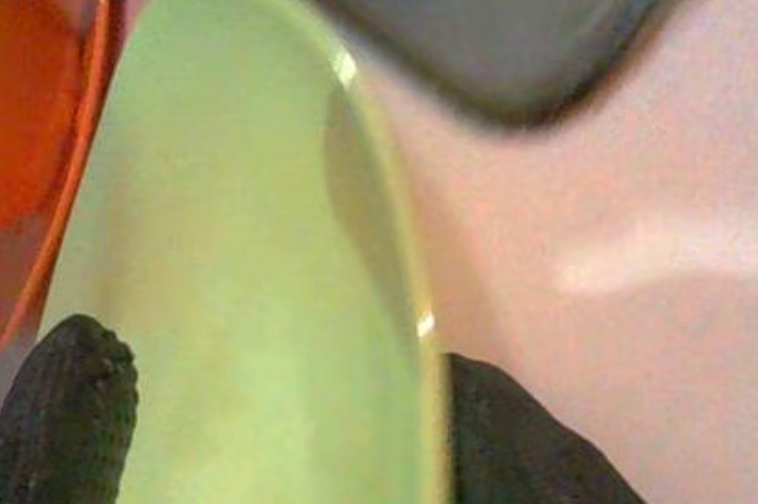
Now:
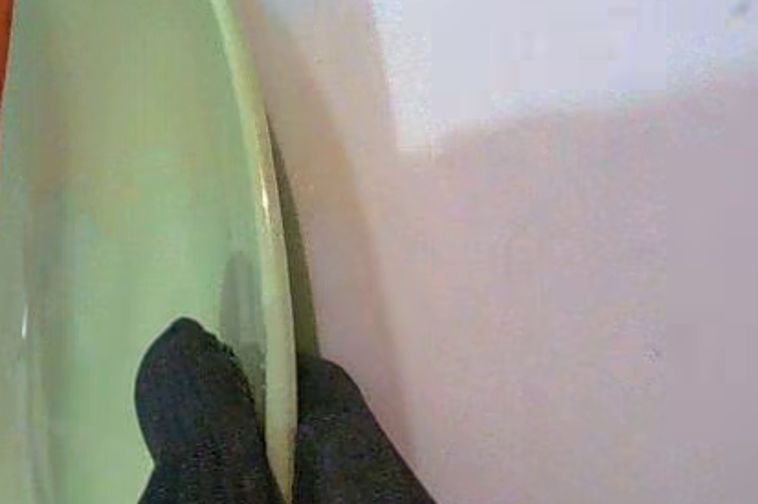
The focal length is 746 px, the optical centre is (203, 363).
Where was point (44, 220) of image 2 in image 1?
hidden
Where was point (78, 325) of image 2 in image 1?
hidden
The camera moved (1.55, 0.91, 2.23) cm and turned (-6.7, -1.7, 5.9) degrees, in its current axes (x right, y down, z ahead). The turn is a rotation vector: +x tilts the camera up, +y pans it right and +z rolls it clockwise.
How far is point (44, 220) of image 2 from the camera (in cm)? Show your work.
Match in image 1: hidden, so can't triangulate
Depth by eye: about 21.2 cm
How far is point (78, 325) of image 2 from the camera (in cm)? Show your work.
Match in image 1: hidden, so can't triangulate
Depth by eye: about 19.4 cm
